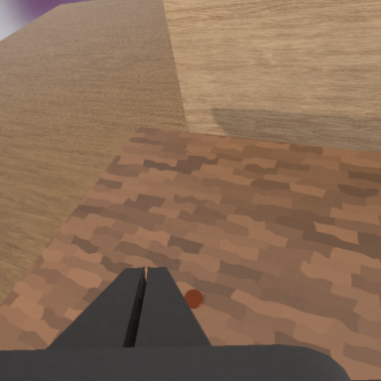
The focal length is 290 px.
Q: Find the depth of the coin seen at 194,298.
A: 13.4 in
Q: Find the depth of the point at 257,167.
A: 18.4 in
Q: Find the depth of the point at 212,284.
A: 13.8 in
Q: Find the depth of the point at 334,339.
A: 11.6 in
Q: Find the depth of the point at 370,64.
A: 22.4 in
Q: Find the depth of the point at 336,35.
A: 21.9 in
